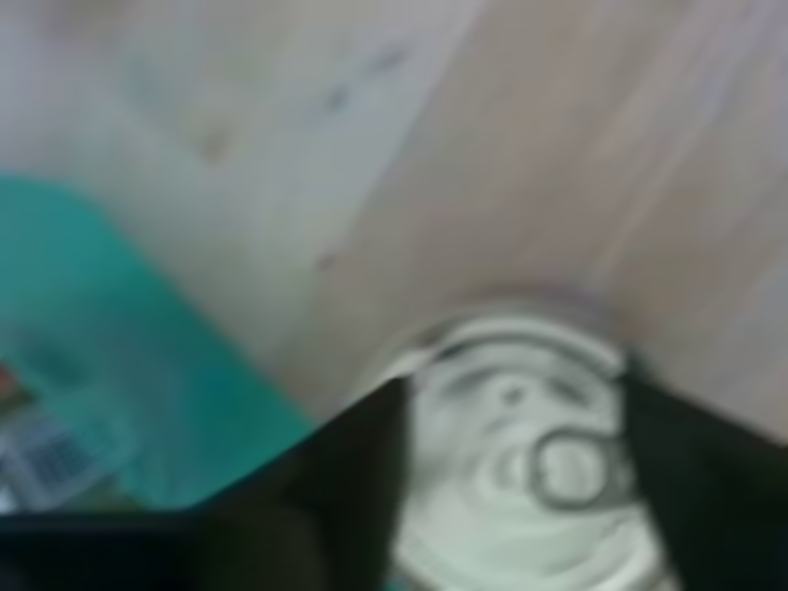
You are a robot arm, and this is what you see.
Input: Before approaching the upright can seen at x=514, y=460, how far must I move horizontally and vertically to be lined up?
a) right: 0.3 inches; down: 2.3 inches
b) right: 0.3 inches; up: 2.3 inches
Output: a
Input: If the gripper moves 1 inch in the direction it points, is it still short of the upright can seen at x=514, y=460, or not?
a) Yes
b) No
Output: a
